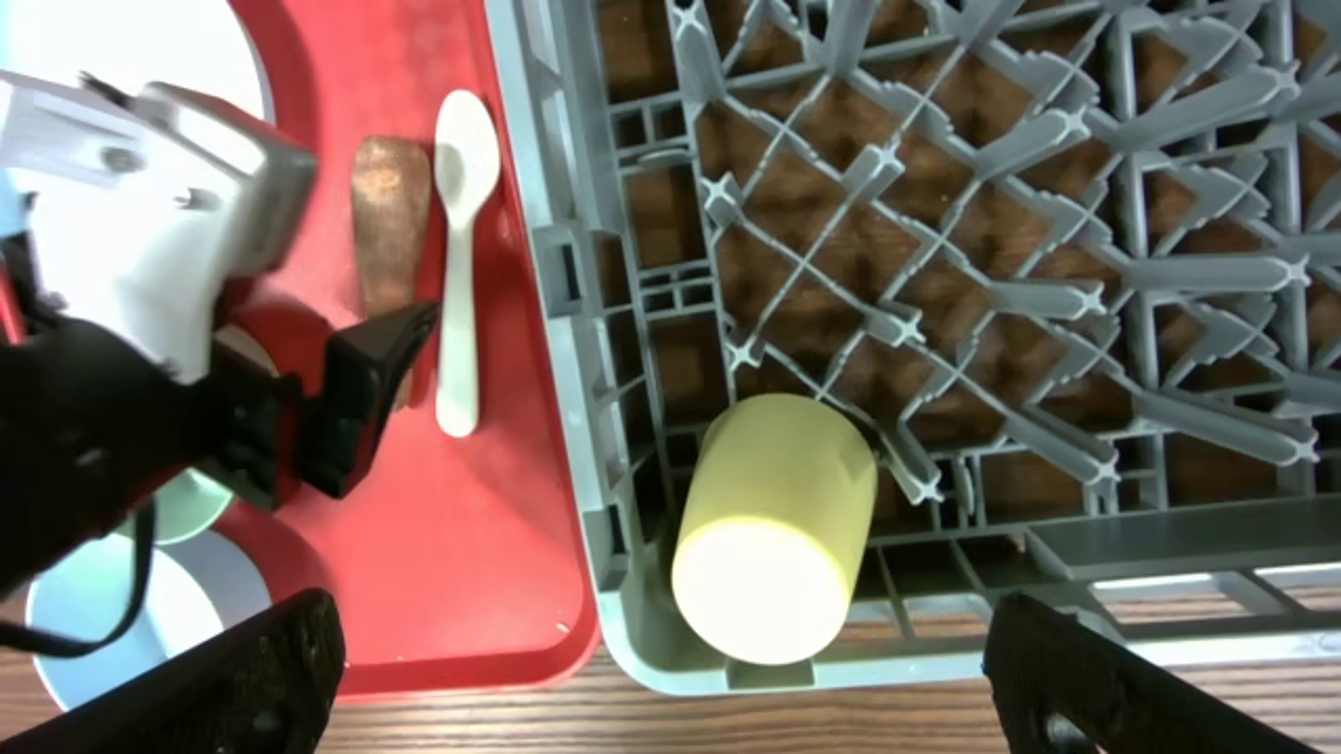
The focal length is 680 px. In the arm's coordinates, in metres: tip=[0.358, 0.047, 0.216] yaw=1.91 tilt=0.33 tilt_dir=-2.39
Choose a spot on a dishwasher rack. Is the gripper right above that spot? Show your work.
Dishwasher rack: at (946, 210)
Going straight down, the gripper lands at: (728, 405)
Error right in the image ≈ 0.087 m
Error up in the image ≈ 0.078 m
Image right, in the arm's axes = (cos(yaw), sin(yaw)) = (cos(1.91), sin(1.91)) = (-0.333, 0.943)
Image up, in the arm's axes = (-sin(yaw), cos(yaw)) = (-0.943, -0.333)
Move = error right × image right + error up × image up = 0.087 × (-0.333, 0.943) + 0.078 × (-0.943, -0.333) = (-0.103, 0.056) m
New position = tip + move = (0.358, 0.047) + (-0.103, 0.056) = (0.255, 0.103) m
Distance to move = √((-0.103)² + 0.056²) = 0.117 m
Lined up (within 0.02 m)? 0.117 ≥ 0.02, so no
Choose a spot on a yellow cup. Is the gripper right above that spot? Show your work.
Yellow cup: at (776, 533)
Going straight down, the gripper lands at: (728, 405)
Error right in the image ≈ 0.018 m
Error up in the image ≈ -0.027 m
Image right, in the arm's axes = (cos(yaw), sin(yaw)) = (cos(1.91), sin(1.91)) = (-0.333, 0.943)
Image up, in the arm's axes = (-sin(yaw), cos(yaw)) = (-0.943, -0.333)
Move = error right × image right + error up × image up = 0.018 × (-0.333, 0.943) + (-0.027) × (-0.943, -0.333) = (0.019, 0.026) m
New position = tip + move = (0.358, 0.047) + (0.019, 0.026) = (0.377, 0.073) m
Distance to move = √(0.019² + 0.026²) = 0.032 m
Lined up (within 0.02 m)? 0.032 ≥ 0.02, so no
